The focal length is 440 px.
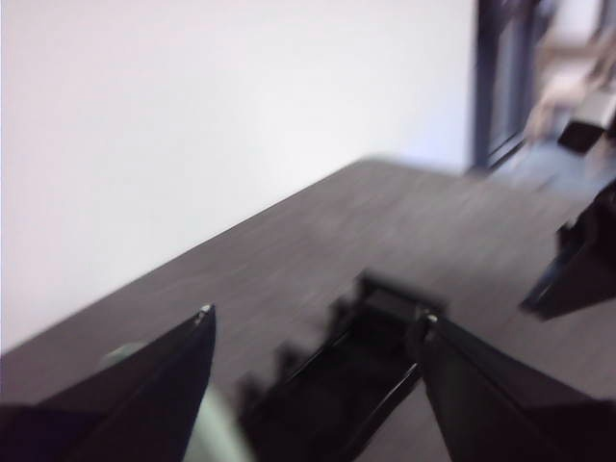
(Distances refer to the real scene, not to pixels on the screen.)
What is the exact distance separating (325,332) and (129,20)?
0.527m

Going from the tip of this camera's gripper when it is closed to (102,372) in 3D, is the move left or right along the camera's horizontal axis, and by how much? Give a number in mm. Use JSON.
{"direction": "left", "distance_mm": 44}

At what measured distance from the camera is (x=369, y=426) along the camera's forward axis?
45.0cm

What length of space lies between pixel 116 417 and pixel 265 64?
0.832 metres

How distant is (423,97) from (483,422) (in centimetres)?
129.4

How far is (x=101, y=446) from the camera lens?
0.242ft

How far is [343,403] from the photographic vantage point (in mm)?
468

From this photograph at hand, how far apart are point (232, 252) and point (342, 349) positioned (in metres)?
0.342

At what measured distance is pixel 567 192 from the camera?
870 mm

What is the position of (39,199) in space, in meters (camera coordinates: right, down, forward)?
(-0.386, -0.045, 0.616)

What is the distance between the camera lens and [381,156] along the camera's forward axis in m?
1.196

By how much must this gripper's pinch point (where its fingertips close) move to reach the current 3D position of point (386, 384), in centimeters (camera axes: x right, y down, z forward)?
(7.9, 14.3, 35.5)

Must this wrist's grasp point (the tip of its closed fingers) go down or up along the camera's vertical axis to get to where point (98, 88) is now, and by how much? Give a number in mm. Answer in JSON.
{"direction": "up", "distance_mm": 233}

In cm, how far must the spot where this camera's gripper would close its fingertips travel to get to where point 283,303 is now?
54.0

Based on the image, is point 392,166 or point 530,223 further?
point 392,166

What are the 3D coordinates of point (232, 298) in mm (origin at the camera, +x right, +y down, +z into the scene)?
(-131, 106, 688)

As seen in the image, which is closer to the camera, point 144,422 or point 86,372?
point 144,422

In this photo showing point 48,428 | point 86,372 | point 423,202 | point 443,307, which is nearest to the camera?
point 48,428

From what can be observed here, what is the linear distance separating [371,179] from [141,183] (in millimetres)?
511

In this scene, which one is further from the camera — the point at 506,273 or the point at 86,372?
the point at 506,273

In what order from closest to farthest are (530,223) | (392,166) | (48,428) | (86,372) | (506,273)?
(48,428)
(86,372)
(506,273)
(530,223)
(392,166)

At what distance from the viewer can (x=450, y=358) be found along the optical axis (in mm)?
104

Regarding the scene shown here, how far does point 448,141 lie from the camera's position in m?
1.456

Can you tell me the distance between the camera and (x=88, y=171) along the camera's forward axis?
0.651 metres

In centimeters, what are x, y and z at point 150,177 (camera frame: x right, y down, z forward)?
(-27.2, -9.0, 72.4)

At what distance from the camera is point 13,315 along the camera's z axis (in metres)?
0.635

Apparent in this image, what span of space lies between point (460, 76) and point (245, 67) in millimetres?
863
